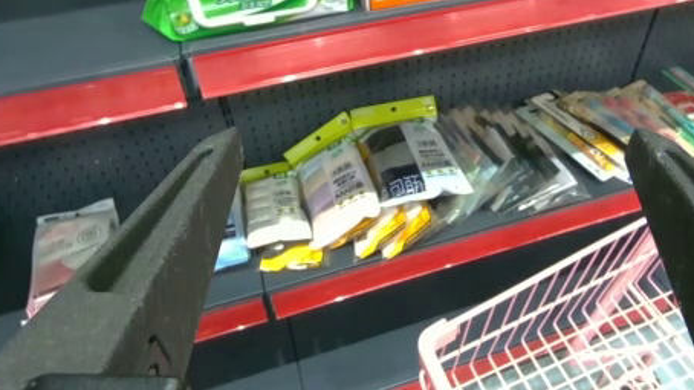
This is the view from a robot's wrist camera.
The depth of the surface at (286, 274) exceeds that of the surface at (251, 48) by 32.0 cm.
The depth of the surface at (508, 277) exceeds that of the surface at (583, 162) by 25.1 cm.
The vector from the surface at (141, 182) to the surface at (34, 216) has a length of 17.9 cm.
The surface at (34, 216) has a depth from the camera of 91.0 cm.
